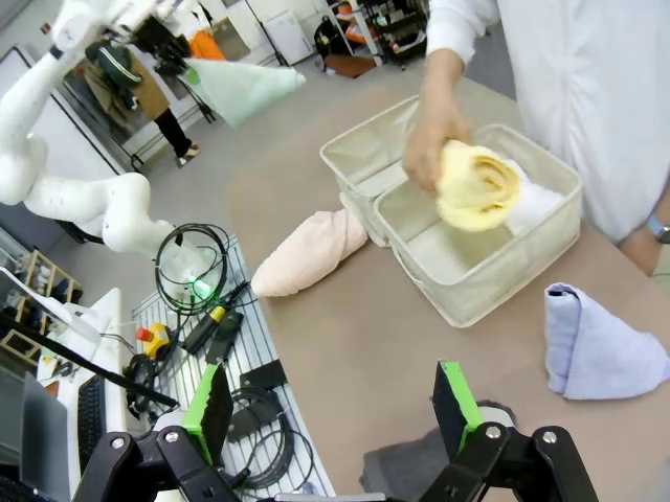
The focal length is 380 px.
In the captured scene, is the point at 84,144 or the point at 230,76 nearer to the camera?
the point at 230,76

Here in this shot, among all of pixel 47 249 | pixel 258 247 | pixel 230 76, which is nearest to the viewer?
pixel 230 76

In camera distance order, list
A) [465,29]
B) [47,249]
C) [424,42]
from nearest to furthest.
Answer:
[465,29] → [424,42] → [47,249]

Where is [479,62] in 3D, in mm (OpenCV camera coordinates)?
(1149, -1566, 2568)

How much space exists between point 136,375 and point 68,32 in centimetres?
92.5

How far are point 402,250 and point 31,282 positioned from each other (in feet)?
10.06

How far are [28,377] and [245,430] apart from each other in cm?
70.2

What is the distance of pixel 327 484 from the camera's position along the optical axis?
645 mm

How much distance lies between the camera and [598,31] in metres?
0.35

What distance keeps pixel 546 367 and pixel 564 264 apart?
18.1 centimetres

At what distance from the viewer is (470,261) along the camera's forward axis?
62.5 centimetres

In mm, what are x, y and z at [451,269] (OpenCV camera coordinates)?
(202, 16, 634)

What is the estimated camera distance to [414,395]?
0.54 metres

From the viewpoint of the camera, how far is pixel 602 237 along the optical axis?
0.54m

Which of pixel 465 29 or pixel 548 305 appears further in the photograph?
pixel 465 29

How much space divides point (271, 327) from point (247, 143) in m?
2.84

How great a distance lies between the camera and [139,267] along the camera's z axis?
2872 millimetres

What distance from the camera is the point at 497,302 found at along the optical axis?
55.2 cm

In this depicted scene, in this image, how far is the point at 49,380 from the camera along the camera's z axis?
1.08 metres

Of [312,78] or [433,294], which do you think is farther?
[312,78]

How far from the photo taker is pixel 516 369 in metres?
0.49

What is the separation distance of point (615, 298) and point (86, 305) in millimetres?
3755

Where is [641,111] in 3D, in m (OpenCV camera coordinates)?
(0.417, -0.203, 0.364)
